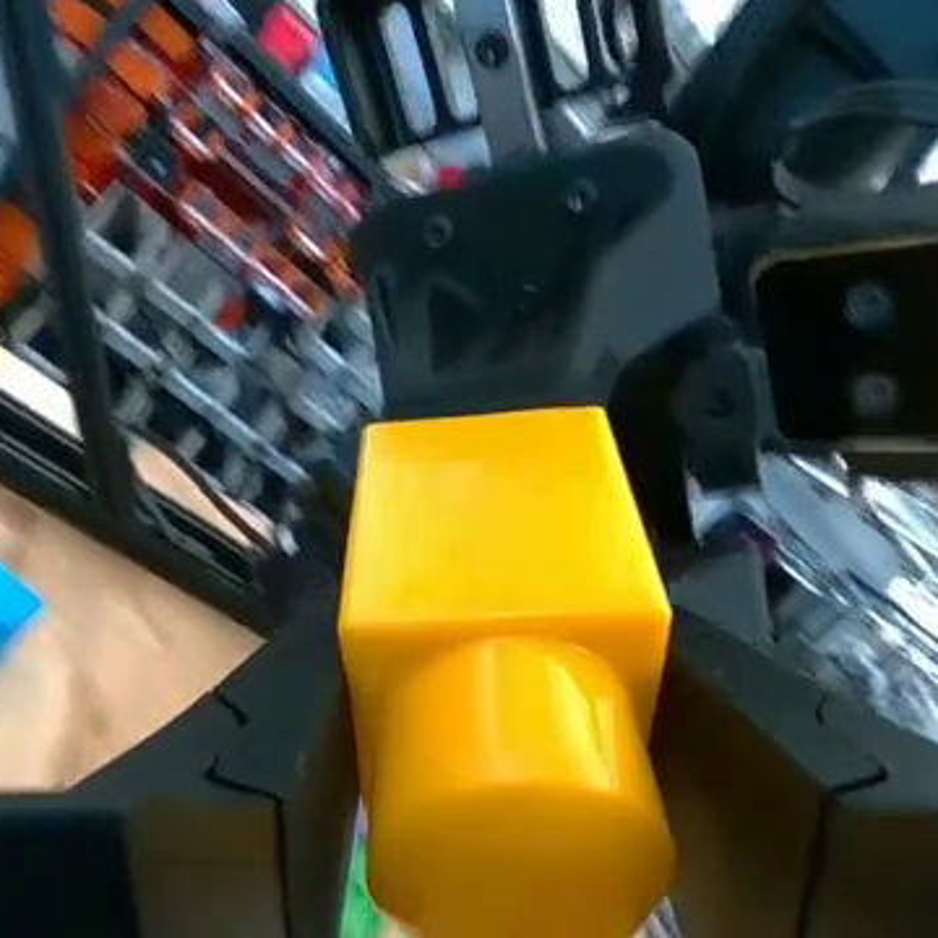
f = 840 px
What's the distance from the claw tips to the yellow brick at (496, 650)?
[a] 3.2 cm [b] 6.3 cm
a
